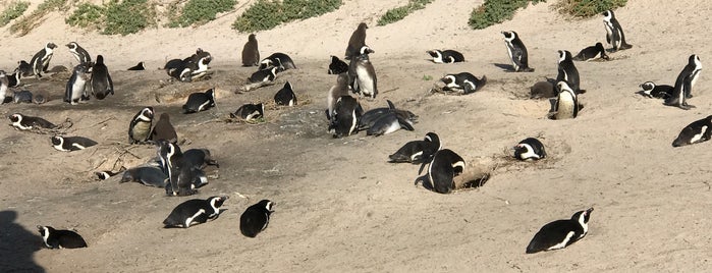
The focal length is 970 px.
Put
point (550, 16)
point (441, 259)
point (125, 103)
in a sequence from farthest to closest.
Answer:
point (550, 16), point (125, 103), point (441, 259)

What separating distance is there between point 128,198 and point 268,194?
1.57 m

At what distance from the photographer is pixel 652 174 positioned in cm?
901

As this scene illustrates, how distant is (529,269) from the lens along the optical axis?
7312mm

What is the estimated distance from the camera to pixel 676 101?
1157cm

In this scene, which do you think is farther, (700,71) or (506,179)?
(700,71)

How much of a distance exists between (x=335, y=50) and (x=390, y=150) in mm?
8658

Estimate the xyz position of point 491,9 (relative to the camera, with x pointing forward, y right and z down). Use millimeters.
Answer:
(19281, 2698, -2525)

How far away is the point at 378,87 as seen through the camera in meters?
14.7

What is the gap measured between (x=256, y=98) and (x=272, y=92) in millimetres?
326

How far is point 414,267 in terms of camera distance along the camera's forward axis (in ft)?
25.2

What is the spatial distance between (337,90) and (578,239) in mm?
6358

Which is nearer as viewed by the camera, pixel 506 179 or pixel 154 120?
pixel 506 179

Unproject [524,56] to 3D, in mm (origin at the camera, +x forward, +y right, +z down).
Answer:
(15094, 2620, -1247)

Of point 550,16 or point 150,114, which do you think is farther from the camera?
point 550,16

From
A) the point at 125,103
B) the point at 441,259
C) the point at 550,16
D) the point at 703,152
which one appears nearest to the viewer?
the point at 441,259

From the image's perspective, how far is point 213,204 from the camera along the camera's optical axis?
9305mm

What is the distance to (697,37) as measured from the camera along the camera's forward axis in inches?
622

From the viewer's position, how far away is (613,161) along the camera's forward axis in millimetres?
9648

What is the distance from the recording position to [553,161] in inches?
392

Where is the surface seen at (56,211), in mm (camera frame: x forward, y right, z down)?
(9922, -3069, 767)

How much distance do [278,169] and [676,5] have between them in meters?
9.97

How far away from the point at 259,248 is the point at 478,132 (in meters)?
3.63
